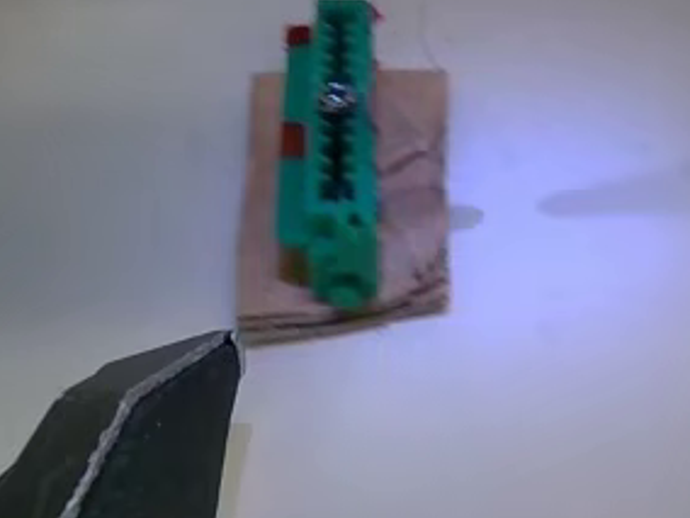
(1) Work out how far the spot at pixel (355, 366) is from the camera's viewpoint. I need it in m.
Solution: 0.111 m
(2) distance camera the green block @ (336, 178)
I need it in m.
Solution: 0.116 m
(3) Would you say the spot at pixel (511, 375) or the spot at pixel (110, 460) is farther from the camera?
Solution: the spot at pixel (511, 375)
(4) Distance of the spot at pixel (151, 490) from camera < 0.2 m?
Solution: yes
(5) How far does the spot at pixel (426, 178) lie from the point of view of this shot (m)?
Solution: 0.128 m
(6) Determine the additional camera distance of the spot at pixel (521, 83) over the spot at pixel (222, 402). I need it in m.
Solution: 0.037 m
